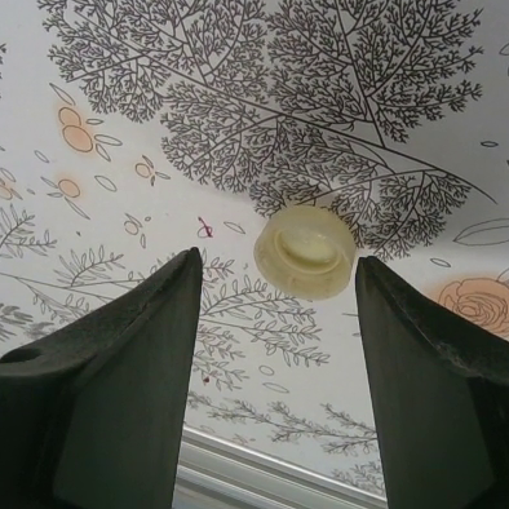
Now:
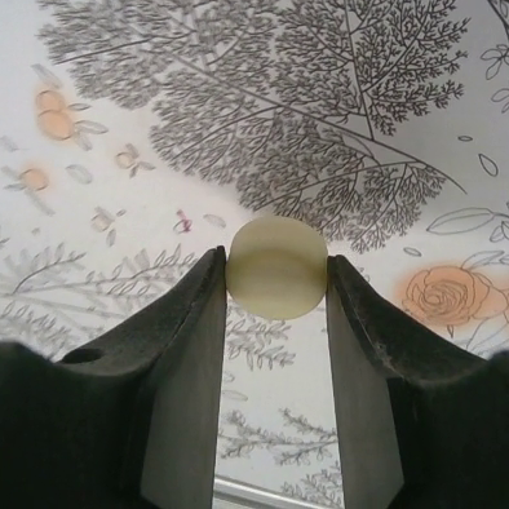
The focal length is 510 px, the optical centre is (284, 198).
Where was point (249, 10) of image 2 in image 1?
[237, 18]
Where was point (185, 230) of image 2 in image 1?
[208, 236]
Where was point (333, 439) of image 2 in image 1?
[375, 436]
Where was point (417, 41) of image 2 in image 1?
[422, 39]
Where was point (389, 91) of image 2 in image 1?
[396, 95]
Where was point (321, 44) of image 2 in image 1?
[315, 48]
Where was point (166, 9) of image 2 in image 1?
[155, 23]
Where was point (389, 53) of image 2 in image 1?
[391, 54]
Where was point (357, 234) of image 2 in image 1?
[378, 243]
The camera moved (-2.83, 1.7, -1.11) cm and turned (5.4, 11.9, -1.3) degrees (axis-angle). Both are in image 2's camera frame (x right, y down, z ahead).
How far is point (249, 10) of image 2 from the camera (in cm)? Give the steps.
In image 1: (237, 18)
Lens distortion: small
Corrected for the turn = (237, 18) rotated by (-5.4, -11.9, 1.3) degrees = (133, 62)
Parallax in x = 133 - 249 = -116 px
Pixels from centre = 133 - 284 = -151 px
Depth = (focal length · move right - pixels from centre · move ahead) / parallax = (510 · (-2.83) - (-151) · (-1.11)) / (-116) = (-1443.3 - 167.61) / (-116) = -1610.91 / (-116) = 13.9 cm
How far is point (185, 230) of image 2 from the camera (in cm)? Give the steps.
In image 1: (208, 236)
Lens distortion: small
Corrected for the turn = (208, 236) rotated by (-5.4, -11.9, 1.3) degrees = (91, 285)
Parallax in x = 91 - 185 = -94 px
Pixels from centre = 91 - 284 = -193 px
Depth = (focal length · move right - pixels from centre · move ahead) / parallax = (510 · (-2.83) - (-193) · (-1.11)) / (-94) = (-1443.3 - 214.23) / (-94) = -1657.53 / (-94) = 17.6 cm
